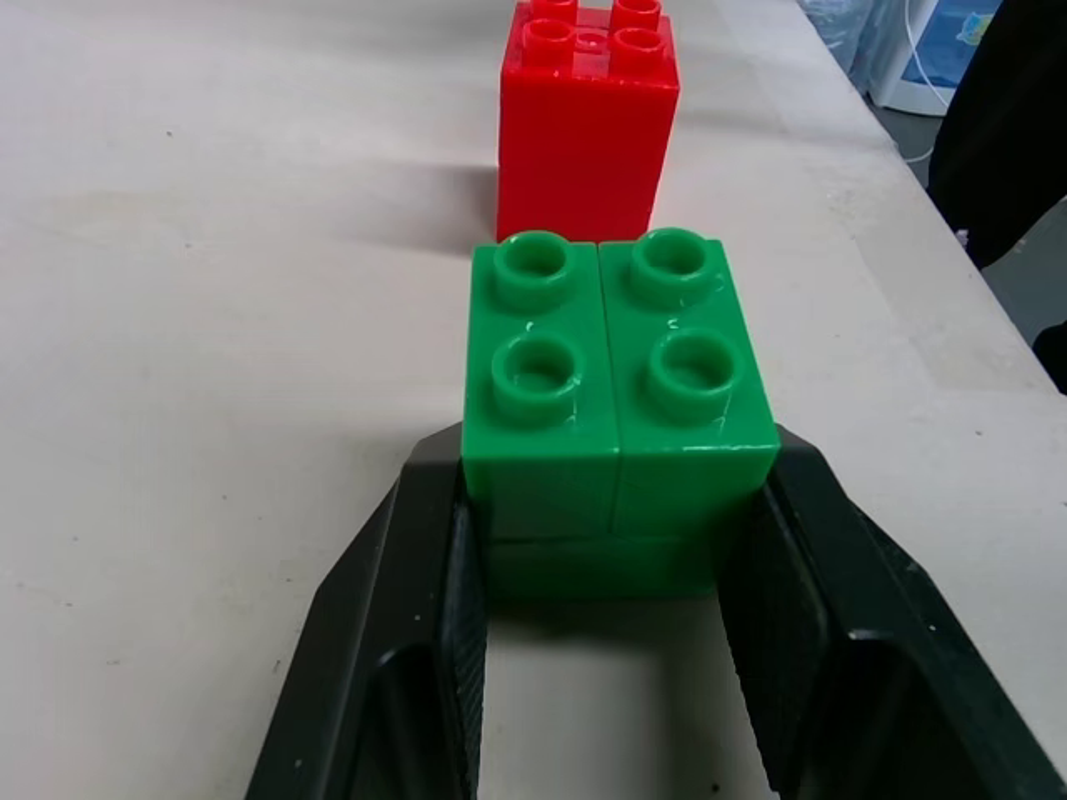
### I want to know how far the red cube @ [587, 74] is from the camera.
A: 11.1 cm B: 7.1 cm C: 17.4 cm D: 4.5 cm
A

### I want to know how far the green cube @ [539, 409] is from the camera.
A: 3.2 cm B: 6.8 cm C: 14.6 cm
B

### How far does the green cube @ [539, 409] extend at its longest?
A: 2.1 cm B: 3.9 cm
B

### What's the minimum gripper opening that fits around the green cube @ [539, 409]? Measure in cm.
1.6 cm

